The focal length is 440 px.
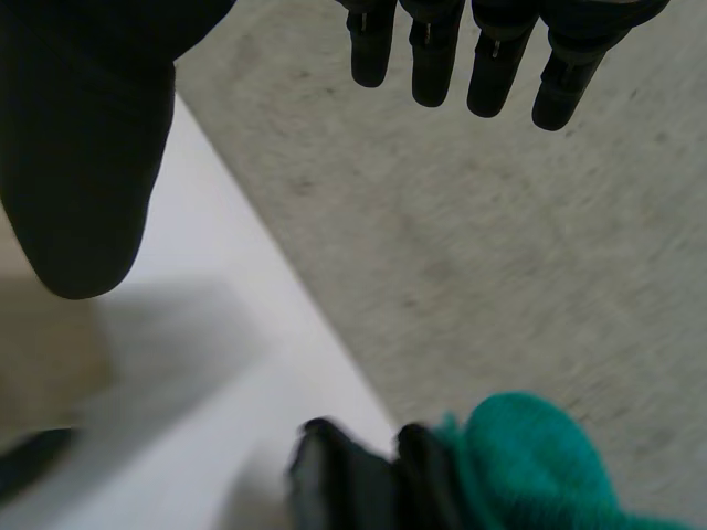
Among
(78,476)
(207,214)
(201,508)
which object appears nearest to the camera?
(78,476)

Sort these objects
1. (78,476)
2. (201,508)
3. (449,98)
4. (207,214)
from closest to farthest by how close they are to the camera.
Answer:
(78,476), (201,508), (207,214), (449,98)

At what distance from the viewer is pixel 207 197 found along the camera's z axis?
464 millimetres

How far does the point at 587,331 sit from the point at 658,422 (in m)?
0.137

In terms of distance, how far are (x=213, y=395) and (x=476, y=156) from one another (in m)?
0.394

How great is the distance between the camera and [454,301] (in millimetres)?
540

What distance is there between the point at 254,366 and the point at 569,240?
15.11 inches

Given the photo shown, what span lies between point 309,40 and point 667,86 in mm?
410

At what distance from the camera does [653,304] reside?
1.635 feet

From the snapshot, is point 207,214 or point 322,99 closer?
point 207,214

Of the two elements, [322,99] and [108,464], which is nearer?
[108,464]

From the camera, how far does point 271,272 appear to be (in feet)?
1.648

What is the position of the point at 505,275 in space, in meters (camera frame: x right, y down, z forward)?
(0.188, 0.017, 0.525)

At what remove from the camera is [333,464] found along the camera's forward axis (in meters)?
0.194

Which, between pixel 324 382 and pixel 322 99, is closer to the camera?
pixel 324 382

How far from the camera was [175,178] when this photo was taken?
42.1 cm

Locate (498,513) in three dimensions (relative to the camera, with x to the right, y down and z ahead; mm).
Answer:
(67, 113, 193)

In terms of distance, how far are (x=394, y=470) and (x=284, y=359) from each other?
0.202m

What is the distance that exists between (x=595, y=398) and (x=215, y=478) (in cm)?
46.6

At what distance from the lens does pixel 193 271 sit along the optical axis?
354 millimetres

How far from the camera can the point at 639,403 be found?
20.24 inches

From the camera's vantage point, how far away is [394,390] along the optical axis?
0.568 m

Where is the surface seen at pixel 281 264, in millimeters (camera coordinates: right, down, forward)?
(-85, 4, 544)
